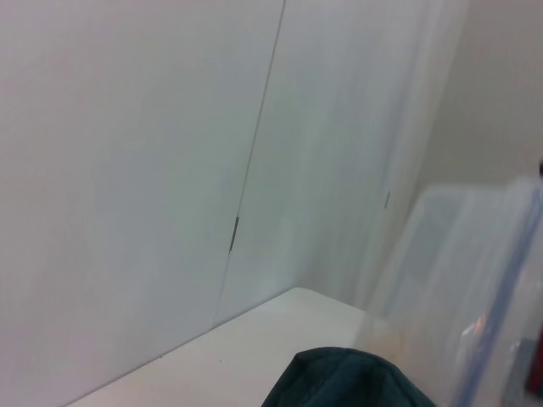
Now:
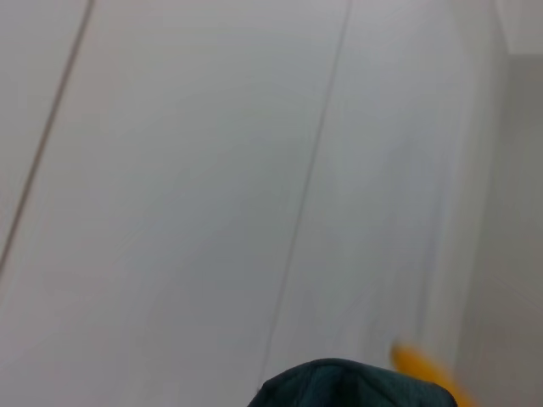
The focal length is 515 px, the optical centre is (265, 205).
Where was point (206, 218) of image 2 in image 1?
[166, 23]
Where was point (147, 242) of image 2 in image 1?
[89, 61]
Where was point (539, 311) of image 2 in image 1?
[510, 112]
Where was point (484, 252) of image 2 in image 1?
[464, 48]
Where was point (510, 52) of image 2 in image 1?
out of view
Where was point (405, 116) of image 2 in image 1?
out of view
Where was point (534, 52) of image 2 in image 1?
out of view
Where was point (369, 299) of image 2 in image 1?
[349, 110]
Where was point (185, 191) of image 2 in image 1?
out of view
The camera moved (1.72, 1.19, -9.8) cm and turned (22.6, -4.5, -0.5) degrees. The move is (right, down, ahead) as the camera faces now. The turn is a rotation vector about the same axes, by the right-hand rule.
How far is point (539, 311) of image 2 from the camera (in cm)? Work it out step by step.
Same point in image 1: (510, 112)
Lens distortion: small
Corrected for the turn = (510, 112) rotated by (-22.6, 4.5, 0.5) degrees = (564, 321)
Shift in x = 564 − 539 = 25 px
Pixels from centre = 564 − 265 = 299 px
Depth = (focal length × move right − pixels from centre × move ahead) / shift = (515 × 1.72 − 299 × (-9.8)) / 25 = (885.8 − (-2930.2)) / 25 = 3816 / 25 = 152.6 cm
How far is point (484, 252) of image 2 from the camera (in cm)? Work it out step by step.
Same point in image 1: (464, 48)
Lens distortion: small
Corrected for the turn = (464, 48) rotated by (-22.6, 4.5, 0.5) degrees = (504, 256)
Shift in x = 504 − 484 = 20 px
Pixels from centre = 504 − 265 = 239 px
Depth = (focal length × move right − pixels from centre × move ahead) / shift = (515 × 1.72 − 239 × (-9.8)) / 20 = (885.8 − (-2342.2)) / 20 = 3228 / 20 = 161.4 cm
